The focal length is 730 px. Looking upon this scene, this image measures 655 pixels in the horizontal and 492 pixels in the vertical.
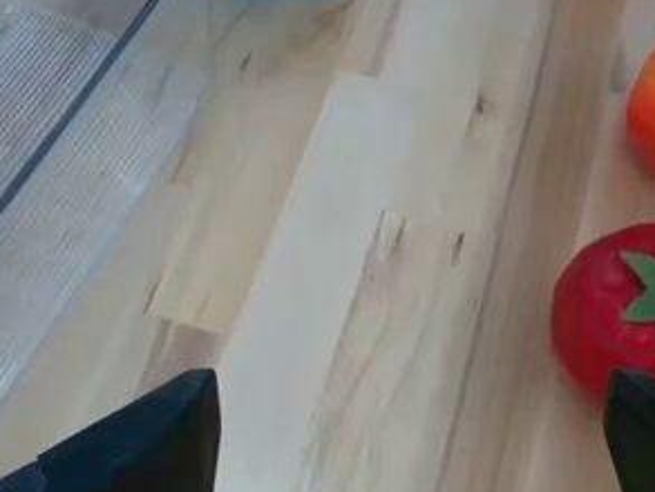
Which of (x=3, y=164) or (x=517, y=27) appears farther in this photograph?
(x=517, y=27)

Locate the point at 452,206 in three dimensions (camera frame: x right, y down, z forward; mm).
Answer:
(57, -18, 330)

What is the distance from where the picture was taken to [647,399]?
92mm

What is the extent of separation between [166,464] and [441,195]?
0.264 metres

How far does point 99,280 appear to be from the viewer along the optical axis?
12.45 inches

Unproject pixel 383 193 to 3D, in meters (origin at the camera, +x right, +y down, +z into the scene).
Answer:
(0.026, -0.024, 0.333)

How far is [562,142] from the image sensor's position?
0.344 m

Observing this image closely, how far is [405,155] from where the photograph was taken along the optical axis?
34.2cm

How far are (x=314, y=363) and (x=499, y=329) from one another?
3.13 inches

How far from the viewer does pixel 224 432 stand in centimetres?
28.6

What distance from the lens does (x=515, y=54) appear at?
0.368 m

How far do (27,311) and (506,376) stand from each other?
20.3 centimetres

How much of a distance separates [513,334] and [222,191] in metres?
0.144

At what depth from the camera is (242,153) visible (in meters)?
0.344

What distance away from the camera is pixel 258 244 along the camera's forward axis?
32.2cm

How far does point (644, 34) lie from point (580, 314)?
0.628ft

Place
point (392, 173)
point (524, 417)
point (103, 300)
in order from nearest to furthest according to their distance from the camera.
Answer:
1. point (524, 417)
2. point (103, 300)
3. point (392, 173)

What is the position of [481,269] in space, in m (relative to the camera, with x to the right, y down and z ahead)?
(0.068, 0.010, 0.316)

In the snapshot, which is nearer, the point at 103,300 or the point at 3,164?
the point at 103,300

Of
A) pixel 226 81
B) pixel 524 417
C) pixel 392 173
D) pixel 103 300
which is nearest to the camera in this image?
pixel 524 417

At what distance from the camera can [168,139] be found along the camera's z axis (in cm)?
34.8

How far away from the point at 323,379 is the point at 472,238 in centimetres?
9.2
